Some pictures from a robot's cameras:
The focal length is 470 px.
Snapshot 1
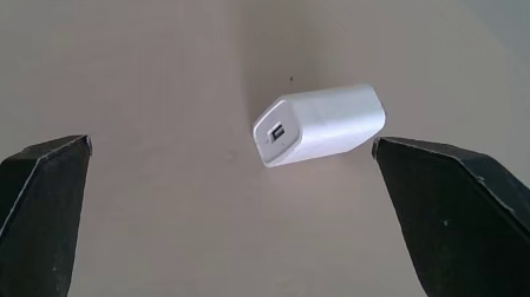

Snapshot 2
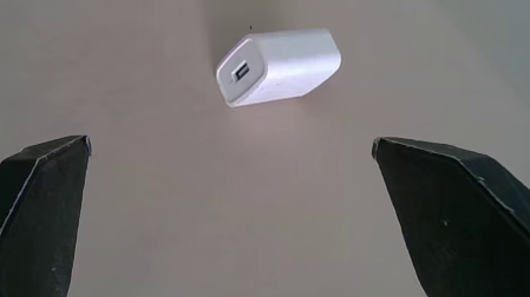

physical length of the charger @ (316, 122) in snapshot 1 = 6 cm.
